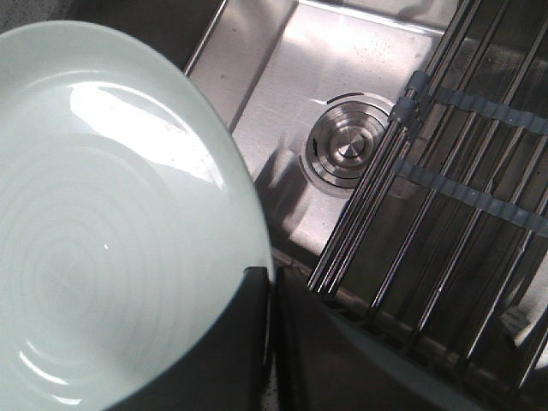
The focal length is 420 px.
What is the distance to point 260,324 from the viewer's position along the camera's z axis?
8.6 centimetres

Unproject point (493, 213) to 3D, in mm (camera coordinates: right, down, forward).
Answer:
(165, 17, 325)

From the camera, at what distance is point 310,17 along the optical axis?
58.9cm

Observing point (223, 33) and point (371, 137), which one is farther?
point (223, 33)

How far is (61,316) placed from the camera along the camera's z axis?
0.549ft

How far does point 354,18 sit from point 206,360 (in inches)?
22.29

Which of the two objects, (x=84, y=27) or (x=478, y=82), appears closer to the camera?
(x=84, y=27)

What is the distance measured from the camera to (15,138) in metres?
0.173

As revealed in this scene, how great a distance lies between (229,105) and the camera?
59.9 cm

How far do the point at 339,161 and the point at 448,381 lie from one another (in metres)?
0.307

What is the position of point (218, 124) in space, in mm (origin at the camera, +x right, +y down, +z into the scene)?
(-19, -23, 144)

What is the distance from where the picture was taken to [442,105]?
1.210 feet

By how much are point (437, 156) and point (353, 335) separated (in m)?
0.176

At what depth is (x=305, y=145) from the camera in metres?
0.551

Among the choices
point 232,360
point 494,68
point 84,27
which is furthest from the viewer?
point 494,68

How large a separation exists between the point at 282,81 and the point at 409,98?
0.287 m

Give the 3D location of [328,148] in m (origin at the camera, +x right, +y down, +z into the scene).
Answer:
(0.068, -0.054, 0.539)

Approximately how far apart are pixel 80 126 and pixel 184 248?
6.5 centimetres

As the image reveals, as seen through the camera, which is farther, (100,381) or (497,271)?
(497,271)

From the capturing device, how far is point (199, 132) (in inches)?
5.97

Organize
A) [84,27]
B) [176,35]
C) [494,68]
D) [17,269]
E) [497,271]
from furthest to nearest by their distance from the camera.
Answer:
[176,35] → [494,68] → [497,271] → [17,269] → [84,27]

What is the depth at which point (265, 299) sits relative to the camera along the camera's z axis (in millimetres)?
96

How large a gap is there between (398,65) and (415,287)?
26.8cm
